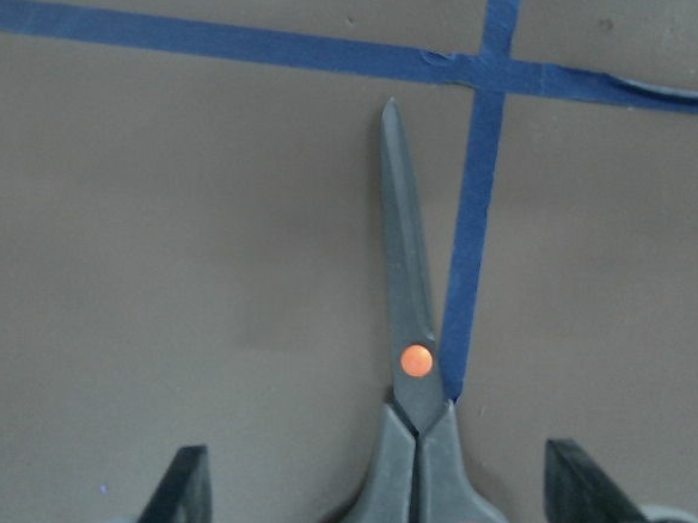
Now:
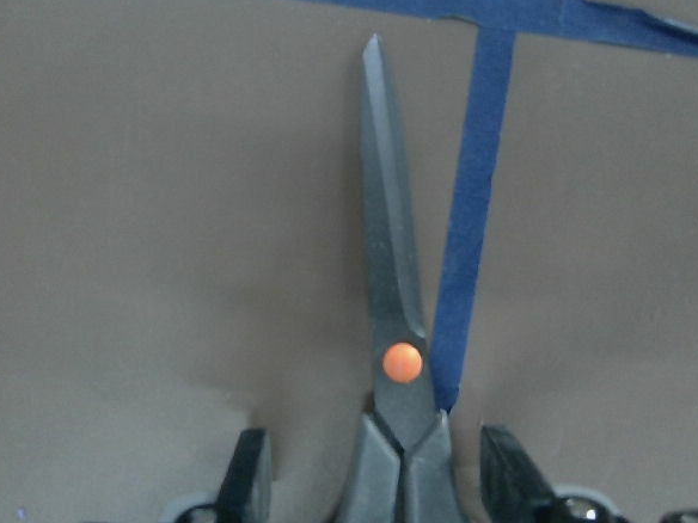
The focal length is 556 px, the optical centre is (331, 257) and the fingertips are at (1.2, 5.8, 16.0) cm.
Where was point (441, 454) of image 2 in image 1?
[449, 435]
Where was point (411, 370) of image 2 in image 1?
[423, 367]
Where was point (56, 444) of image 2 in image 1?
[133, 431]
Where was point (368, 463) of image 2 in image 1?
[389, 443]
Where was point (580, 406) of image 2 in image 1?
[566, 396]
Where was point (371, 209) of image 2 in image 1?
[389, 237]
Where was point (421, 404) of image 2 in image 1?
[432, 394]
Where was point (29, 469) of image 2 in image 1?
[110, 452]
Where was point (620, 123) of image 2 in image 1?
[592, 164]
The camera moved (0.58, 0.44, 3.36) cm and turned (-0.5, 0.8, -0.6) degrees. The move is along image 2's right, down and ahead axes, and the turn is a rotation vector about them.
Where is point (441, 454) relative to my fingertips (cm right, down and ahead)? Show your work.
In image 1: (449, 435)
Lens distortion: small
Corrected for the turn = (449, 435) rotated by (0.5, -0.8, 0.6) degrees = (439, 430)
Shift in y = 430 - 454 = -24 px
Pixels from centre = 430 - 257 = 173 px
Depth = (focal length · move down - pixels from centre · move ahead) / shift = (556 · 0.44 - 173 · 3.36) / (-24) = (244.64 - 581.28) / (-24) = -336.64 / (-24) = 14.0 cm
Right of the camera = (x - centre x) · depth / focal length = (441 - 331) · 14.0 / 556 = 2.8 cm
Down from the camera = (y - centre y) · depth / focal length = (454 - 257) · 14.0 / 556 = 5.0 cm
Offset = (right, down, depth) - fingertips = (2.8, 5.0, 14.0) - (1.2, 5.8, 16.0) = (1.6, -0.8, -2.0) cm
Between the fingers? yes
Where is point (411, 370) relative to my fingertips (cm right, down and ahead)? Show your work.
In image 1: (423, 367)
Lens distortion: small
Corrected for the turn = (423, 367) rotated by (0.5, -0.8, 0.6) degrees = (414, 363)
Shift in y = 363 - 370 = -7 px, too small to triangulate
Estimated depth ≈ 14.3 cm
Right of the camera = (x - centre x) · depth / focal length = (411 - 331) · 14.3 / 556 = 2.1 cm
Down from the camera = (y - centre y) · depth / focal length = (370 - 257) · 14.3 / 556 = 2.9 cm
Offset = (right, down, depth) - fingertips = (2.1, 2.9, 14.3) - (1.2, 5.8, 16.0) = (0.9, -2.9, -1.7) cm
Between the fingers? no
